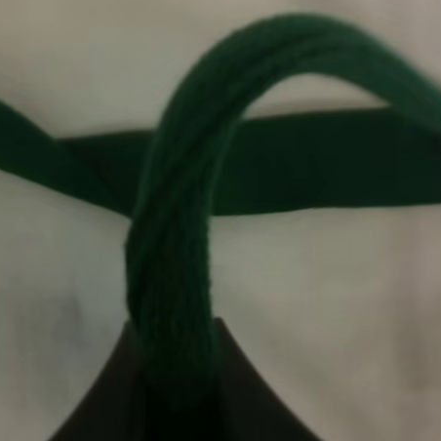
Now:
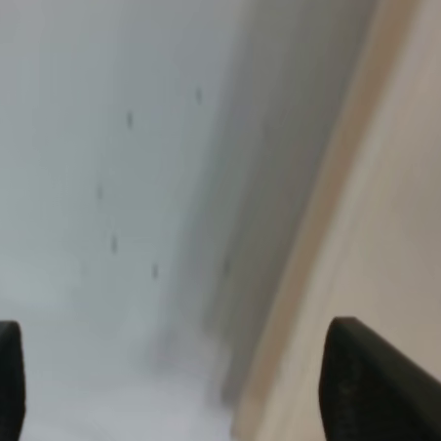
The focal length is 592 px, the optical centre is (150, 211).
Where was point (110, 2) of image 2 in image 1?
out of view
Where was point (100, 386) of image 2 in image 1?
out of view
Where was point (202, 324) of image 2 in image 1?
out of view
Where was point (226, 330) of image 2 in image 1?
out of view
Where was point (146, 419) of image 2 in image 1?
out of view
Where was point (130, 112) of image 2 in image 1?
out of view
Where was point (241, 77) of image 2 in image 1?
out of view
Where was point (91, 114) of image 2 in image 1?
out of view
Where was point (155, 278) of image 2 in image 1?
out of view
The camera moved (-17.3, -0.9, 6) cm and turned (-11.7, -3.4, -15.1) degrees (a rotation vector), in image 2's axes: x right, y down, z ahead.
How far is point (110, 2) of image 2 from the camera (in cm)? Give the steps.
Same point in image 1: out of view, so can't triangulate
Depth by eye ≈ 25.9 cm
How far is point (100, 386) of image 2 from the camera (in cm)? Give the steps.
Same point in image 1: out of view, so can't triangulate
Depth by eye ≈ 30.6 cm
